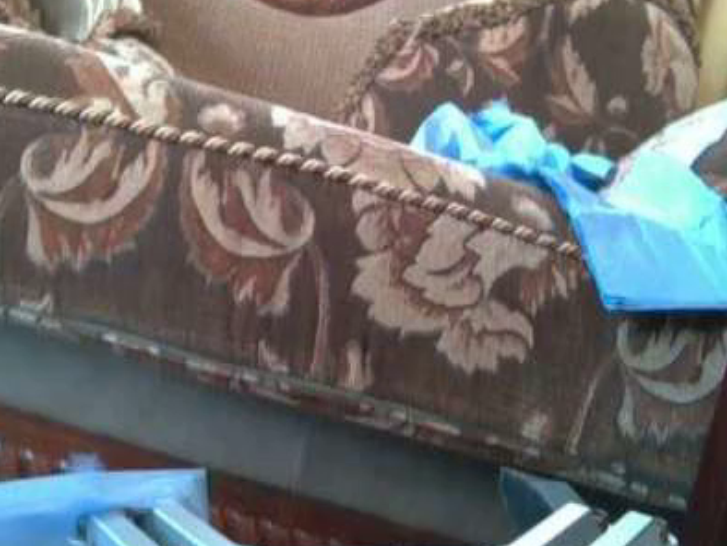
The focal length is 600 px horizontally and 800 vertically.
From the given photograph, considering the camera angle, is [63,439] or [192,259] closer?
[192,259]

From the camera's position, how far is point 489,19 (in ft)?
4.259

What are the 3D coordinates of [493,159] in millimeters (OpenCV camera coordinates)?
(206, -136, 980)

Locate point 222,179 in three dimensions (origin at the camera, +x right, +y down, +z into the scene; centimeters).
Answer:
(-13.8, -6.8, 57.7)

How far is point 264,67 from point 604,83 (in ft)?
2.490

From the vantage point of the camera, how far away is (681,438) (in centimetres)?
63.7

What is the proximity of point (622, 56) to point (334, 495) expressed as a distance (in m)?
1.015

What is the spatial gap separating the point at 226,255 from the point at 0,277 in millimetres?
215

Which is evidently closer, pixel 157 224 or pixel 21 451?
pixel 157 224

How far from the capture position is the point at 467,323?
605mm

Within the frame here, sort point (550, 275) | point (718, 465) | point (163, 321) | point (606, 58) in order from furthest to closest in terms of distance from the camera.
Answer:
point (606, 58) → point (550, 275) → point (163, 321) → point (718, 465)

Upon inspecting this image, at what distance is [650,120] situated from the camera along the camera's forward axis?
4.303ft

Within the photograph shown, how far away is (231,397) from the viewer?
66.8 cm

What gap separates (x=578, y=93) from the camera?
1292mm

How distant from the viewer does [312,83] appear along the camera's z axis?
1454 millimetres

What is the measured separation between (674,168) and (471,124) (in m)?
0.309

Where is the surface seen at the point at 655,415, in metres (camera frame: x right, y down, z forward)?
(0.298, 0.110, 0.633)

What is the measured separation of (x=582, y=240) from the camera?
63.7cm

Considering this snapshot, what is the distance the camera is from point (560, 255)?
63.0cm

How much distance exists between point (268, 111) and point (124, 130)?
14.4 cm

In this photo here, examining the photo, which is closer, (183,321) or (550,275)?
(183,321)

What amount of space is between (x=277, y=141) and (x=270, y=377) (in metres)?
0.177

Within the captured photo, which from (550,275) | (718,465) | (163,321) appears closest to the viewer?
(718,465)
